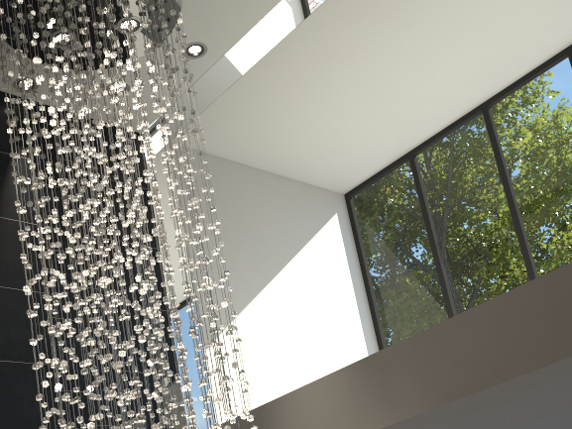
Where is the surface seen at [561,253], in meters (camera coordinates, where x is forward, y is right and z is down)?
(7.45, 2.32, 0.34)

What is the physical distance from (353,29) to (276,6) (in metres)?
0.72

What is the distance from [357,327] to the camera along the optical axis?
28.0 feet

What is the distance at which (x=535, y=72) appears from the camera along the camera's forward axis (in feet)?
26.3

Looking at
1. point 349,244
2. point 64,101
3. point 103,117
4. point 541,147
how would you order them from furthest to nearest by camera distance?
point 349,244 > point 541,147 > point 103,117 > point 64,101

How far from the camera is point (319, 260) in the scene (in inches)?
339

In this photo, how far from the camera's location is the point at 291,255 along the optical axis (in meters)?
8.33

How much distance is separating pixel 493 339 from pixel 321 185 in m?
4.29

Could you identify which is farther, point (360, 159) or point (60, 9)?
point (360, 159)

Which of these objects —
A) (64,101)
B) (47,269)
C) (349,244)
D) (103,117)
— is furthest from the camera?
(349,244)

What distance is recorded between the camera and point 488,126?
8.25 metres

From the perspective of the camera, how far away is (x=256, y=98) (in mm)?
7566

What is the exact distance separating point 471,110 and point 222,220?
2.55m

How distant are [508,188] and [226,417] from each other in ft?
12.9

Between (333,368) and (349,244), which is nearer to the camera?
(333,368)

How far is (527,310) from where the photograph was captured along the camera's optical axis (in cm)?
493

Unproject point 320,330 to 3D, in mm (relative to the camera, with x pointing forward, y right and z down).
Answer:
(8115, 333, 1093)

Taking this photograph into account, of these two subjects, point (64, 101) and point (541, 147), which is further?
point (541, 147)

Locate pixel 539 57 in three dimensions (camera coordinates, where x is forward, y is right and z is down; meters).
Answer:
(7.90, 2.16, -1.29)

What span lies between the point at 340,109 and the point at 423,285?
1861mm

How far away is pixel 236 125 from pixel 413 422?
3.41 meters

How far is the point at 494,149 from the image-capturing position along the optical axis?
321 inches

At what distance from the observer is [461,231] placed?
8235 millimetres
